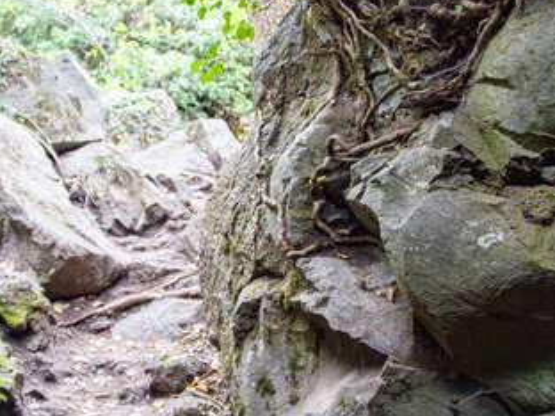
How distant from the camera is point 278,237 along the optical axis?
15.2 ft

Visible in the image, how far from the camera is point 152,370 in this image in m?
5.95

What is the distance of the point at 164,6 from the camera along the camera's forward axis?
52.2 ft

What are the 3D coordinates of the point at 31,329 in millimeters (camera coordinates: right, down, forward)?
(-2284, 1129, 6413)

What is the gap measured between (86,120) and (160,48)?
479cm

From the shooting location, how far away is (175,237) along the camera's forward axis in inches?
373

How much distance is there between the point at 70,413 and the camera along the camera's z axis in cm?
556

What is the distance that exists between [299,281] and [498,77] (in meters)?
1.68

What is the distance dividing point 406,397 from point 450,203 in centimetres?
100

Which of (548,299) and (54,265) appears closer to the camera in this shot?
(548,299)

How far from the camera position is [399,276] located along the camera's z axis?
11.5 ft

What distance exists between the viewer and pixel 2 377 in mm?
5032

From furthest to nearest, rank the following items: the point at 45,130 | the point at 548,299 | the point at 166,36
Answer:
the point at 166,36 → the point at 45,130 → the point at 548,299

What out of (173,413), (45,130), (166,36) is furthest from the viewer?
(166,36)

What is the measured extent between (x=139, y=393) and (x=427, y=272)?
340cm

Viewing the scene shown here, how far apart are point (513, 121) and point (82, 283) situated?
17.5 ft

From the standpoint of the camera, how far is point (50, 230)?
7430 millimetres

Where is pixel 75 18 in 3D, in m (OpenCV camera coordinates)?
(-4.22, -3.95, 14.58)

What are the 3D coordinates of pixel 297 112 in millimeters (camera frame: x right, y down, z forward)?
(147, -699, 5202)

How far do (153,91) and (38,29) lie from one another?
2.98 m

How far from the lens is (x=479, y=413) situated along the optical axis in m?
3.41

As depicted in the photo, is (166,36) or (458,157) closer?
(458,157)

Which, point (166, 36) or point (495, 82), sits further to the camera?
point (166, 36)
